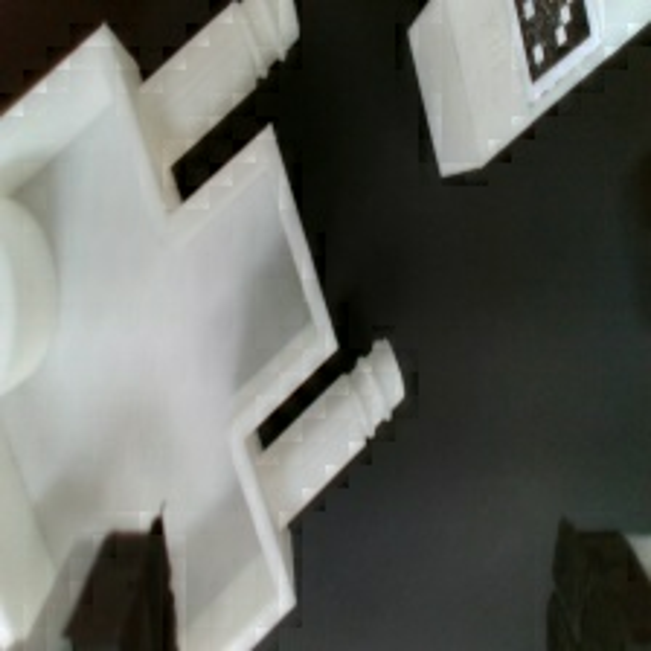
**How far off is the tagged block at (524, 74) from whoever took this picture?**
about 12.9 cm

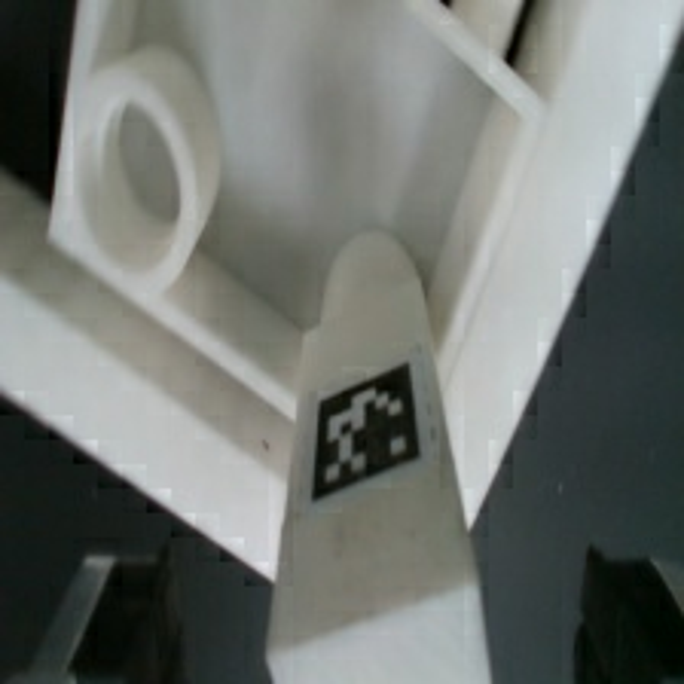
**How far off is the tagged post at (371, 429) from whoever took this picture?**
about 9.3 cm

